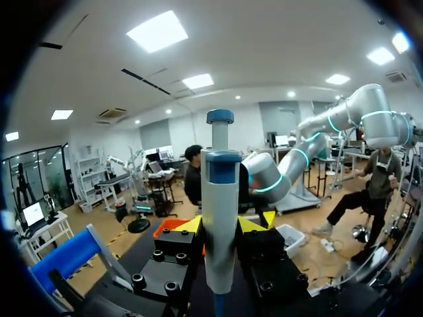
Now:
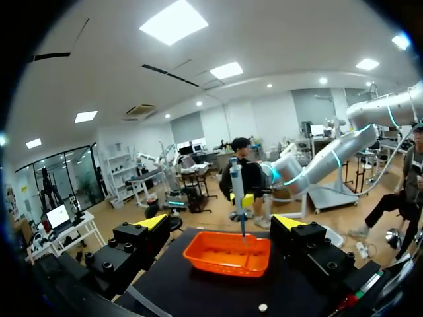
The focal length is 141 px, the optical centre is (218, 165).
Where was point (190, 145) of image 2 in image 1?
[157, 152]
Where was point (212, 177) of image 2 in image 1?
[177, 184]
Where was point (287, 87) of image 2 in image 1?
[255, 99]
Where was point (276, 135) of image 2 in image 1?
[241, 144]
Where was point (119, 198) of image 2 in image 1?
[88, 202]
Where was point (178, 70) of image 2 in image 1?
[153, 77]
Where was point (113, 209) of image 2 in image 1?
[82, 213]
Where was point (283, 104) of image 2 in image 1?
[249, 115]
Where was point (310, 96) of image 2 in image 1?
[275, 108]
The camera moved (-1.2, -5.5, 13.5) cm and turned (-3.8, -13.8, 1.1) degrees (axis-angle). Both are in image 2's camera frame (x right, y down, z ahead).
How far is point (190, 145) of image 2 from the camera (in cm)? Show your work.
Match in image 1: (157, 152)
Lens distortion: too large to triangulate
Estimated depth ≈ 591.4 cm
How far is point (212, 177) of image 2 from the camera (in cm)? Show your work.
Match in image 1: (177, 184)
Lens distortion: small
Corrected for the turn = (177, 184) rotated by (3.8, 13.8, -1.1) degrees = (212, 174)
Disparity in y = 174 − 177 = -3 px, too small to triangulate
Estimated depth ≈ 453.8 cm
